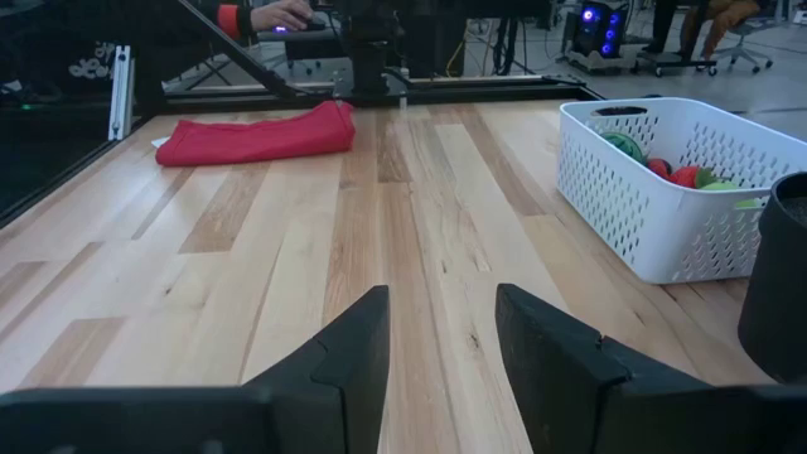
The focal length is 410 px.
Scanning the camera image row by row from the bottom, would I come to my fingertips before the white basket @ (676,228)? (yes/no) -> Yes.
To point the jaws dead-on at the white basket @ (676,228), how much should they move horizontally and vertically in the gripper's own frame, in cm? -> Aligning the claw with the white basket @ (676,228) in the gripper's own frame takes 17.7 cm to the right and 4.3 cm down.
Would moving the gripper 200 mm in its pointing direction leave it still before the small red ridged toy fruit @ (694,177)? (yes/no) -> yes
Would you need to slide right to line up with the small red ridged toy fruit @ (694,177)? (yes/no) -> yes
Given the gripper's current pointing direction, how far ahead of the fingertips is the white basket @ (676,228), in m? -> 0.169 m from the fingertips.
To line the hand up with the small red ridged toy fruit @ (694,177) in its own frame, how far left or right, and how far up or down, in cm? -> It's 26.0 cm to the right and 3.2 cm down in the gripper's frame.
